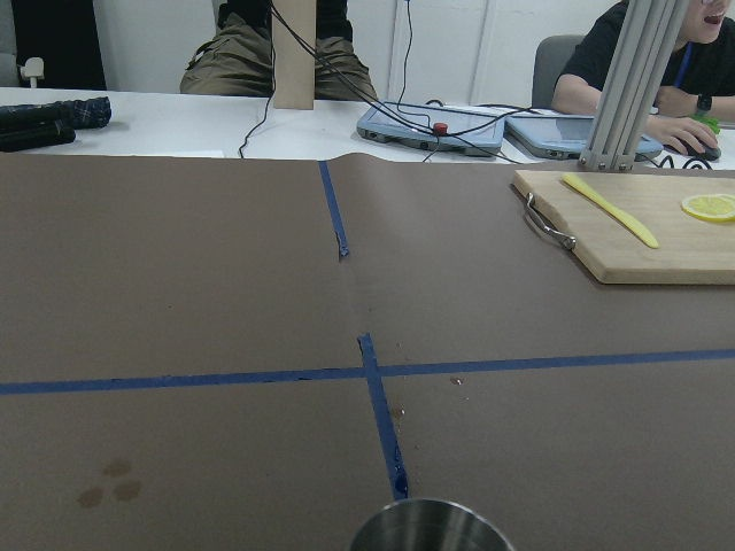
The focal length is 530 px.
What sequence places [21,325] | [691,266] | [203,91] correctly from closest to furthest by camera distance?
[21,325] < [691,266] < [203,91]

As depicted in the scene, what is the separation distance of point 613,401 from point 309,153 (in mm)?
775

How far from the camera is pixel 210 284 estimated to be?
0.443 metres

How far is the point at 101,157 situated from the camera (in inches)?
25.31

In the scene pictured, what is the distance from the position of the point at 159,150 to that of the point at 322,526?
84.4cm

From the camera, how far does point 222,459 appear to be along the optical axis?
0.299 m

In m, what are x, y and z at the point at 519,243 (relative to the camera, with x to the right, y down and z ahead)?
(0.155, -0.035, 0.547)

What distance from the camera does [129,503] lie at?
27.2cm

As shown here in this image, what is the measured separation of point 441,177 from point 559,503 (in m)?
0.462

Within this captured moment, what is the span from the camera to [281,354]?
378mm

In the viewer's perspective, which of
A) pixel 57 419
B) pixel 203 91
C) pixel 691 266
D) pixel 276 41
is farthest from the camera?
pixel 203 91

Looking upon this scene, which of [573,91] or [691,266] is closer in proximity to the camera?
[691,266]

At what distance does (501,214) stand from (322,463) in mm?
390

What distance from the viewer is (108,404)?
327 mm

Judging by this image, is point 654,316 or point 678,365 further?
point 654,316

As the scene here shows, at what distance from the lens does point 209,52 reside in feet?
4.651

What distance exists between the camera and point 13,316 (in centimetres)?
38.9

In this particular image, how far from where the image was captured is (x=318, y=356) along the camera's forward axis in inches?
14.89

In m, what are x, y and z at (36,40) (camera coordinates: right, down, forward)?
(-1.271, -0.911, 2.031)

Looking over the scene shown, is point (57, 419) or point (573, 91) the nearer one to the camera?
point (57, 419)

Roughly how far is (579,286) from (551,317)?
0.215 ft

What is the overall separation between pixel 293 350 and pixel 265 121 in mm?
878

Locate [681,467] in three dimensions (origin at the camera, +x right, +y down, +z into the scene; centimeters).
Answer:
(18.9, 11.4, 32.0)
